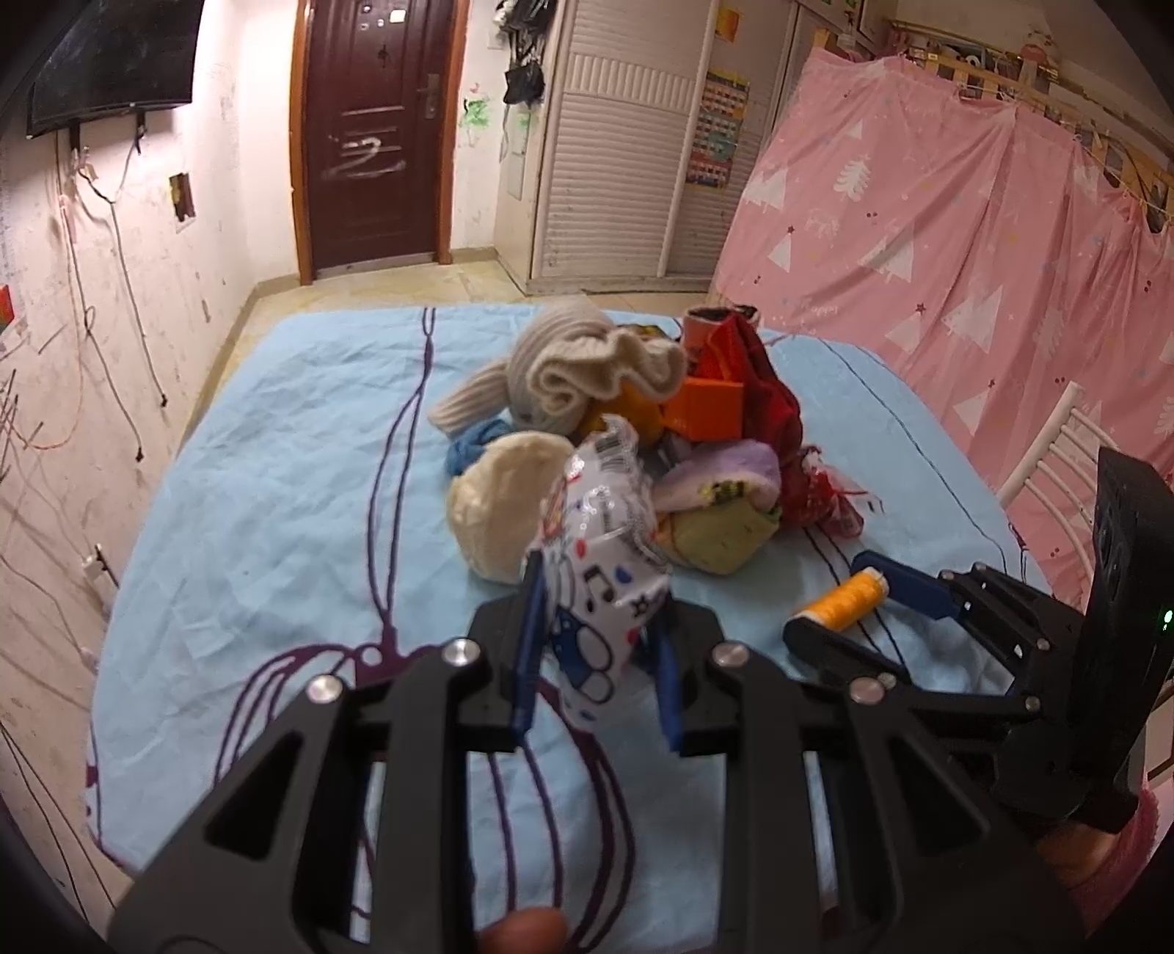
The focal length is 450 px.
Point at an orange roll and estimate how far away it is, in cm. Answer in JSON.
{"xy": [841, 607], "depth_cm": 16.0}
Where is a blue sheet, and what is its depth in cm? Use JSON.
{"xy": [295, 551], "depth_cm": 15.7}
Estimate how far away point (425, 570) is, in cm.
16.7
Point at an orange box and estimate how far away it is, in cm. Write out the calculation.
Pixel: (706, 409)
Edges: (663, 408), (742, 411)
Apparent span = sqrt((742 - 663)^2 + (411 - 408)^2) = 79 px
Physical span: about 3.5 cm
Distance from the camera = focal length * physical span / apparent span = 450 * 3.5 / 79 = 19.9 cm
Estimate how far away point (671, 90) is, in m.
1.58
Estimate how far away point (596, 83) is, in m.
1.45
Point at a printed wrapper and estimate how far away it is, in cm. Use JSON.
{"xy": [605, 568], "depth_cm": 9.2}
